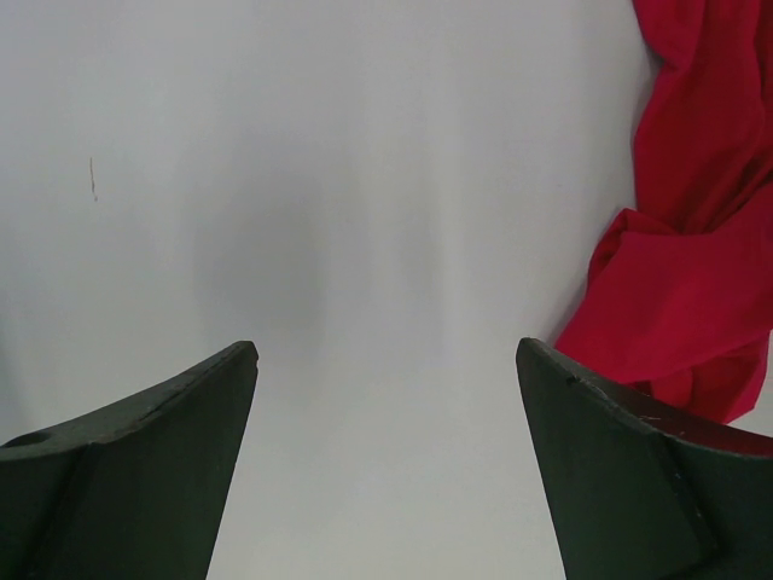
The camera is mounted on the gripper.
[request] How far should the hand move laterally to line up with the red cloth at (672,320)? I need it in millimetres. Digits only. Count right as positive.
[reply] 173
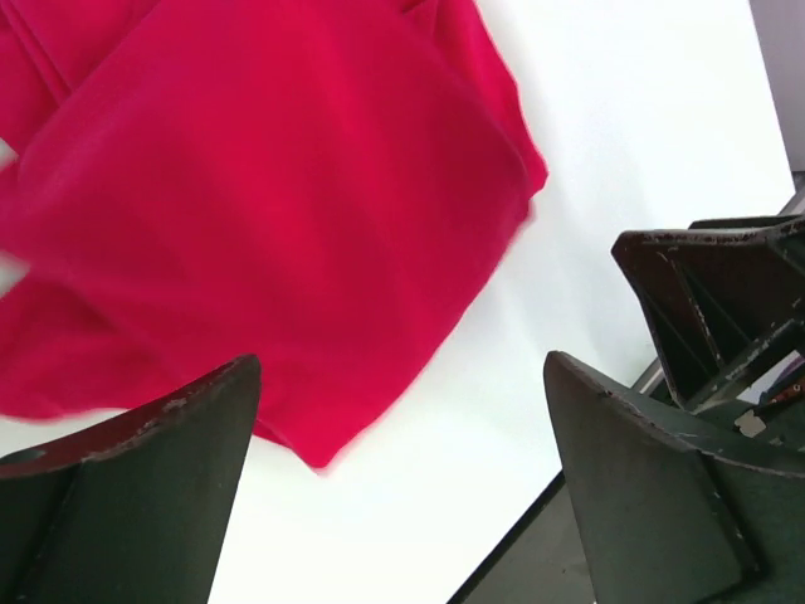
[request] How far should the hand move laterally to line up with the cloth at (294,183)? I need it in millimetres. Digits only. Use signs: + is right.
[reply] -43
